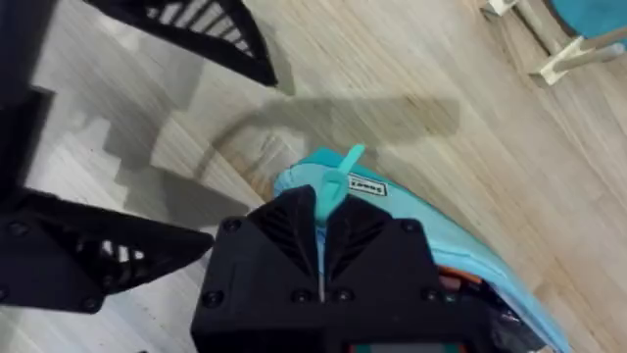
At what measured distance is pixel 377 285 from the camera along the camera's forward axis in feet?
0.37

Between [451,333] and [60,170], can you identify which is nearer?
[451,333]

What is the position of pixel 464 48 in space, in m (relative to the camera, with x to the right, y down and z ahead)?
(0.119, -0.100, 0.291)

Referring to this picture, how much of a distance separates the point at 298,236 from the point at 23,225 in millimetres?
115

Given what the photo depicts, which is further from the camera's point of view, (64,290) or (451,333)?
(64,290)

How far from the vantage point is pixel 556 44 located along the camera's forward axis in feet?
0.93

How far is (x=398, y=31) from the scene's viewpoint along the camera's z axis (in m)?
0.29

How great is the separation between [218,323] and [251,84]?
220 millimetres

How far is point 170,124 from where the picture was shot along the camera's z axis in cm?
29.0

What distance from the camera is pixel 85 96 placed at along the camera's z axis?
0.28 meters

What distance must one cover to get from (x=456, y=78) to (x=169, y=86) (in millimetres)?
231

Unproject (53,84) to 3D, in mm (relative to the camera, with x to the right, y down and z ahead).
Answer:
(-209, -69, 283)

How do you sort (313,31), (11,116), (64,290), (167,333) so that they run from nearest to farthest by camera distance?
(11,116) < (64,290) < (313,31) < (167,333)

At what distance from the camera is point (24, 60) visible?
4.93 inches

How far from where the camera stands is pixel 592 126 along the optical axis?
0.987ft

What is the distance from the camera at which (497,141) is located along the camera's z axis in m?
0.30

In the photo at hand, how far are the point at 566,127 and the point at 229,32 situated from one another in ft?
0.92

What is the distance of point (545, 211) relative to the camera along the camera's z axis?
307 millimetres

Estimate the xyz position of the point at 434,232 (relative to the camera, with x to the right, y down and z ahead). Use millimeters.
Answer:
(73, 39, 225)

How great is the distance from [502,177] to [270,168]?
0.20m

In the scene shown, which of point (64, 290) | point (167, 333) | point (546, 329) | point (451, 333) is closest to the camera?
point (451, 333)

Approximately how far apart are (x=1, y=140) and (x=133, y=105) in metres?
0.15

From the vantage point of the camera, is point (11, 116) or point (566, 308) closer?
point (11, 116)
